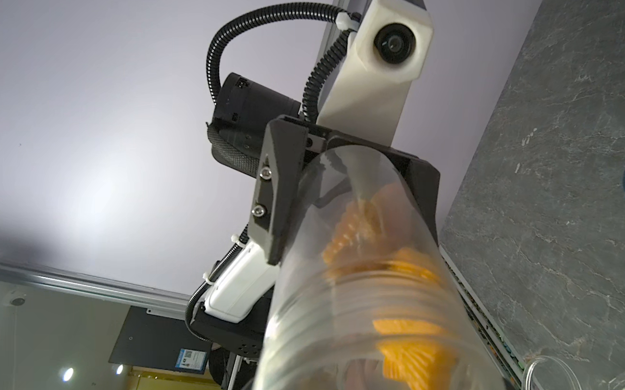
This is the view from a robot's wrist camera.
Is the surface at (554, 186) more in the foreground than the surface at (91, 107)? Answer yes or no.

yes

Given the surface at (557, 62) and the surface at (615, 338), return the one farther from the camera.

the surface at (557, 62)

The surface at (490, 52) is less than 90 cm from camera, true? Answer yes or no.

yes

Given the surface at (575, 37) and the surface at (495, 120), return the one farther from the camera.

the surface at (495, 120)

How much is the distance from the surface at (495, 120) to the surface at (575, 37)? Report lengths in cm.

19.5 cm

